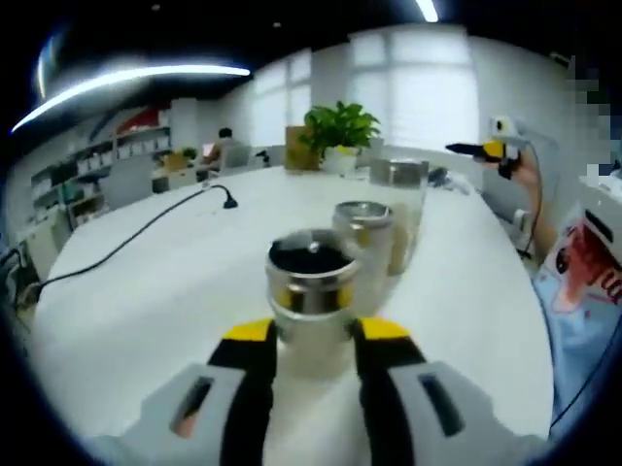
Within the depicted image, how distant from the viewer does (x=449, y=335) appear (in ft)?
0.409

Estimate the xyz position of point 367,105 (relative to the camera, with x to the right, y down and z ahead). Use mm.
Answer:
(660, -1634, 2223)

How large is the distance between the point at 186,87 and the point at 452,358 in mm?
5760

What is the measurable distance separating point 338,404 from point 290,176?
0.918m

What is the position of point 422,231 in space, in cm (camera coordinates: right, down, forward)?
(18.3, 0.1, 32.0)

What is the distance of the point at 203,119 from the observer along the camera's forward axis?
13.308ft

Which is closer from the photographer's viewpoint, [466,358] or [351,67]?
[466,358]

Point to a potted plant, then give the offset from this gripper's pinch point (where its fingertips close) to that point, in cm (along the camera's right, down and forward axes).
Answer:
[336,128], offset (9.4, -52.7, 73.6)

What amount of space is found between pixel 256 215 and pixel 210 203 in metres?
0.211

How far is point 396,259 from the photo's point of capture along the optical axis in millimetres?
206

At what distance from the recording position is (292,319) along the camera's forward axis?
8.7cm

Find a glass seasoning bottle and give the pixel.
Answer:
(311, 291)

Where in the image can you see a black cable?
(156, 218)

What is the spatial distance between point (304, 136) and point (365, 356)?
3.407 ft

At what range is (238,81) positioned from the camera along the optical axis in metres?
3.602

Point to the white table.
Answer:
(136,301)

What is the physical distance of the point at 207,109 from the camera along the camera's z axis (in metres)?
4.057

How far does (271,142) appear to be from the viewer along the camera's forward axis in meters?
3.543

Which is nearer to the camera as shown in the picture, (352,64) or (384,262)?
(384,262)

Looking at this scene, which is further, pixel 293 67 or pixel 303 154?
pixel 293 67

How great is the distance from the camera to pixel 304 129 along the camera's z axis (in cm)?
97.2
